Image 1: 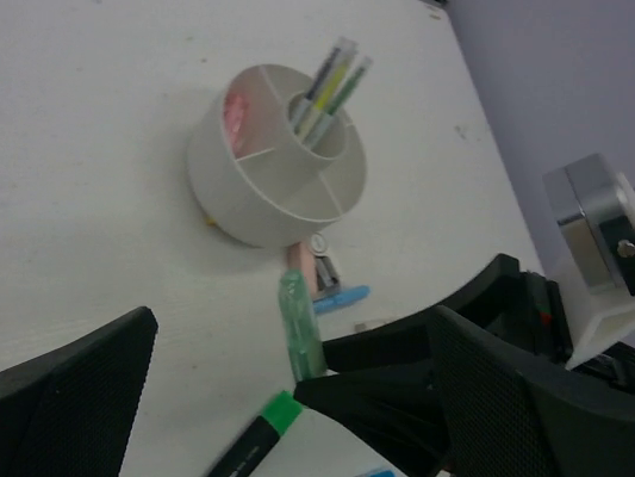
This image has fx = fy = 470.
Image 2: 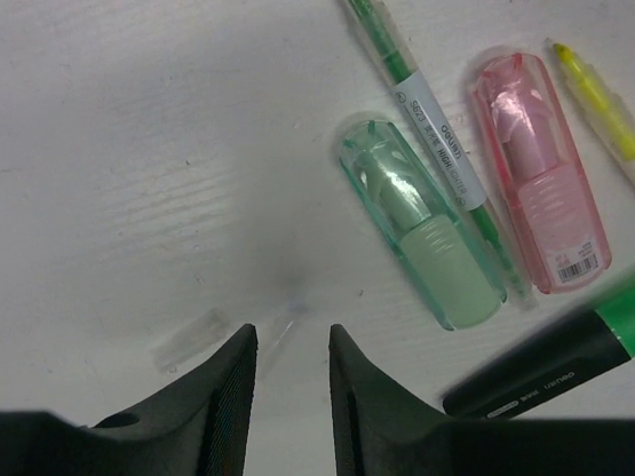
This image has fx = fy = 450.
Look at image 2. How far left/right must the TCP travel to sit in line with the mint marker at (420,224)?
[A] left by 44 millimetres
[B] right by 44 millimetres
B
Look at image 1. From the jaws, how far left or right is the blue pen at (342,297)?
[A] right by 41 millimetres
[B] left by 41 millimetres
A
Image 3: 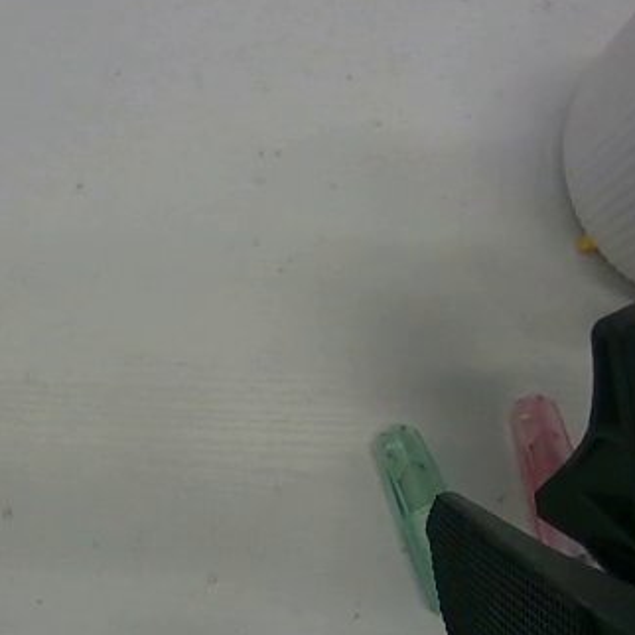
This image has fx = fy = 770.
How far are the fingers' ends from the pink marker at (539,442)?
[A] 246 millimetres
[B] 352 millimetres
A
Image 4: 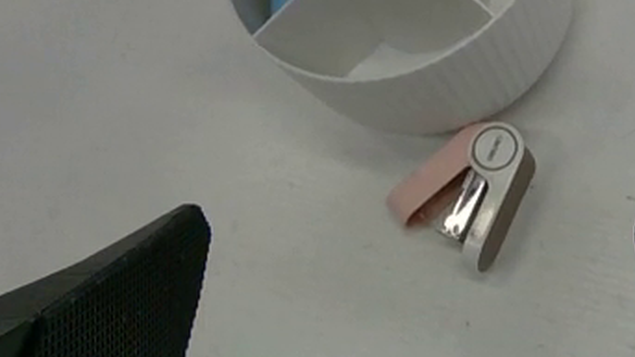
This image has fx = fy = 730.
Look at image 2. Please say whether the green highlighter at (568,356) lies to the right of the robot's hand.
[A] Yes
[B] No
A
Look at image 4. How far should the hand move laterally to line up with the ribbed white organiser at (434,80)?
Right by 3 millimetres.
